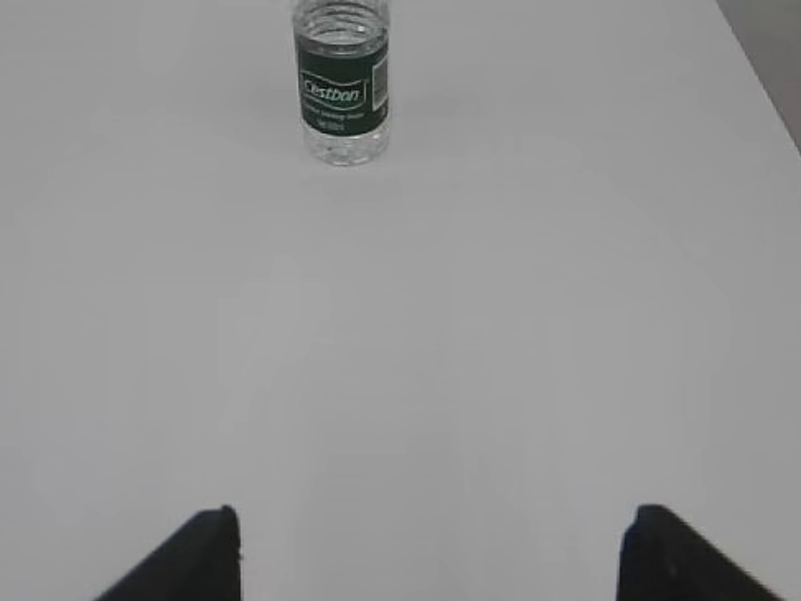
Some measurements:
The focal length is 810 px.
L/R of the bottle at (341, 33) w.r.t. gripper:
left
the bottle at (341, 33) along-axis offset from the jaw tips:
16.3 in
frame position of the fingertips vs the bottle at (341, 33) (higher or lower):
lower
